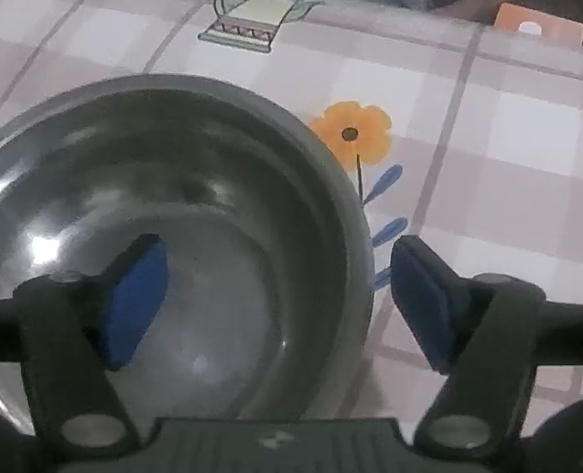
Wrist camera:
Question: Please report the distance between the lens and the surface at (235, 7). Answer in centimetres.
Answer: 31.6 centimetres

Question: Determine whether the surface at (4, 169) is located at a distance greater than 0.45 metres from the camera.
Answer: No

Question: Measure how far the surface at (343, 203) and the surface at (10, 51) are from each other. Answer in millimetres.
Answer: 235 millimetres

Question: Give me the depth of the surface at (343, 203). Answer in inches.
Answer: 7.6 inches

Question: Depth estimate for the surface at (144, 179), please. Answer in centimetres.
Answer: 24.3 centimetres

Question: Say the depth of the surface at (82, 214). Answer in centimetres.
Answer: 24.7 centimetres

